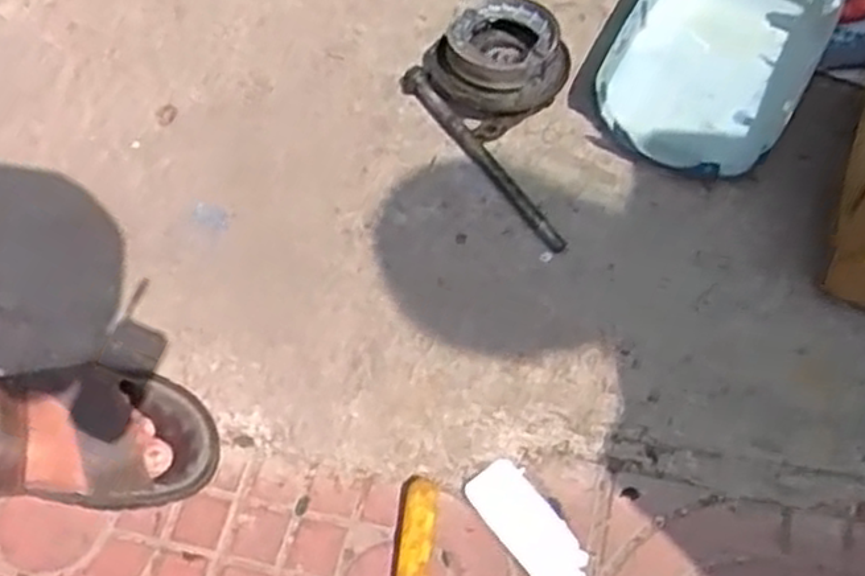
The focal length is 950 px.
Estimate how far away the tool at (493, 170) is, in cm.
89.3
